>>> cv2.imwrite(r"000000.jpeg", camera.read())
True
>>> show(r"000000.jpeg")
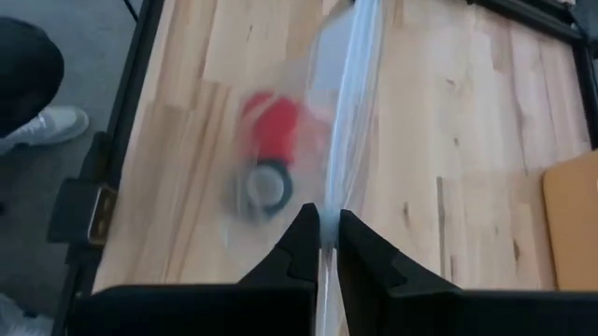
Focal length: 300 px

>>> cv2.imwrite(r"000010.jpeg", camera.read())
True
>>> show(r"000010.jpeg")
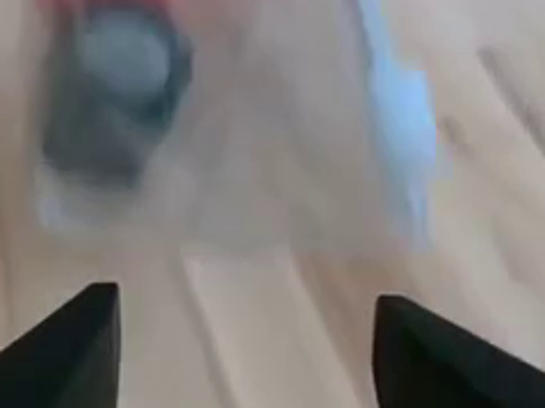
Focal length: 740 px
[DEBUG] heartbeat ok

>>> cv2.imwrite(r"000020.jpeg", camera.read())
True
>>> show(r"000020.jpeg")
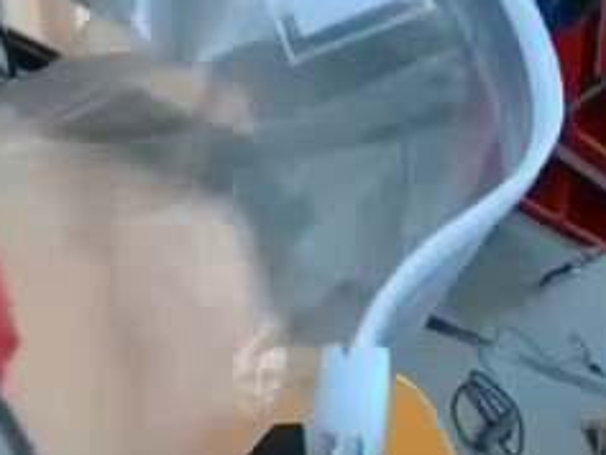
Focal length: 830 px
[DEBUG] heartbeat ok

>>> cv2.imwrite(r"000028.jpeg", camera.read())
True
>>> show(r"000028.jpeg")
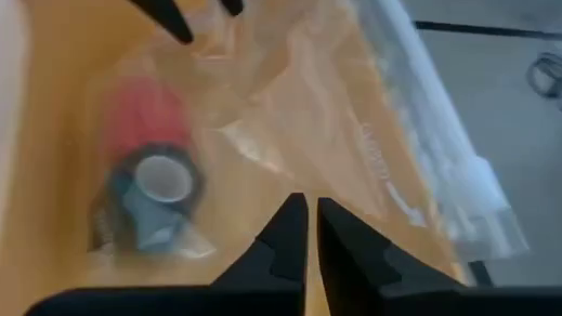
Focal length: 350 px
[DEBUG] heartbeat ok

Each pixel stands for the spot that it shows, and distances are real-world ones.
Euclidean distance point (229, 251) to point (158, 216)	0.055 m
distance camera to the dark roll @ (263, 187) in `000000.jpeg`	0.308 m
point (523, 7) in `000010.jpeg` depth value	0.479 m
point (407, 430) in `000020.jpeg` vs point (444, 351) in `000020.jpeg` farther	point (444, 351) in `000020.jpeg`
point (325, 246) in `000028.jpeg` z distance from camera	0.088 m
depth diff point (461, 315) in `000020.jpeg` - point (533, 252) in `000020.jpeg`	-0.731 m
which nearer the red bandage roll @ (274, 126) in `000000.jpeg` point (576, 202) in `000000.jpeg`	the red bandage roll @ (274, 126) in `000000.jpeg`
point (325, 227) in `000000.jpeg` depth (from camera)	0.099 m
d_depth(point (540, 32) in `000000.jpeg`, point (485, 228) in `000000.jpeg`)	0.150 m
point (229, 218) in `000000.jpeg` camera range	0.293 m
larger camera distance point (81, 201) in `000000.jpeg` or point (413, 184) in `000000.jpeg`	point (413, 184) in `000000.jpeg`
